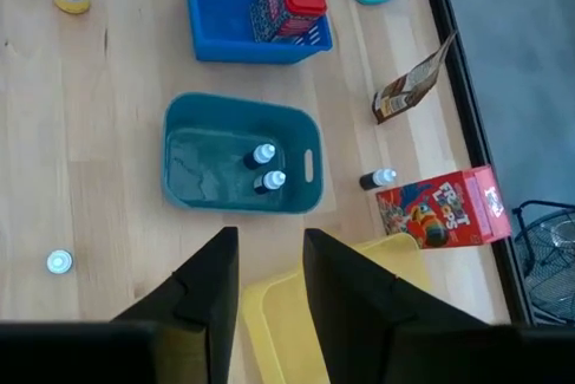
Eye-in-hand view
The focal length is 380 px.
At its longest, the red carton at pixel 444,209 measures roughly 122 mm.
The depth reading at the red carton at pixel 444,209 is 382 mm.
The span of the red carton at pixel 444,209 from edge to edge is 70 mm.
